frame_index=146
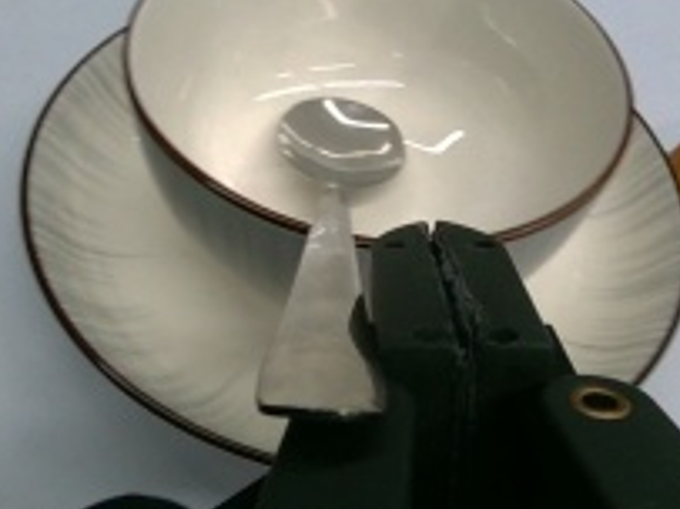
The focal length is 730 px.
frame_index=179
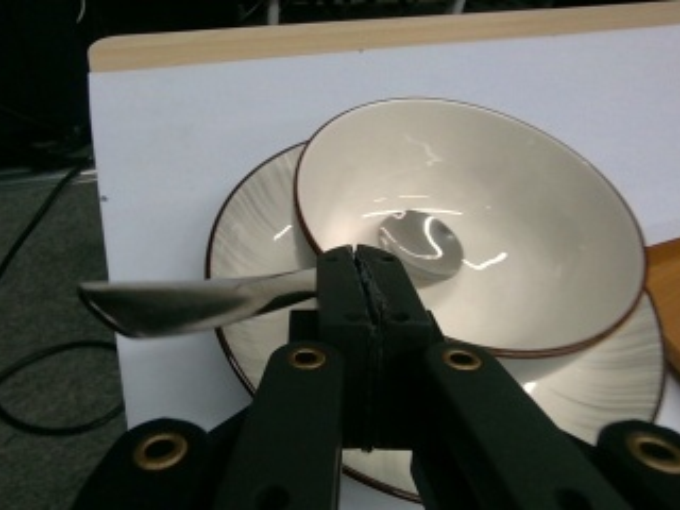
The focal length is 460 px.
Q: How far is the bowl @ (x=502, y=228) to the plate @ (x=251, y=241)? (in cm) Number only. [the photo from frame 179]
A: 10.6
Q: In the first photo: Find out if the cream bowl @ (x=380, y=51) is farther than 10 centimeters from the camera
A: yes
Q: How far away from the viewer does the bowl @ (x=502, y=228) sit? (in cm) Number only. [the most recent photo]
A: 19.8
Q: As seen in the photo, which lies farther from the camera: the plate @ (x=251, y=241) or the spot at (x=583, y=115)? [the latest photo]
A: spot at (x=583, y=115)
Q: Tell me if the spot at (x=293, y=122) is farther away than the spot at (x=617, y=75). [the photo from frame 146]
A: yes
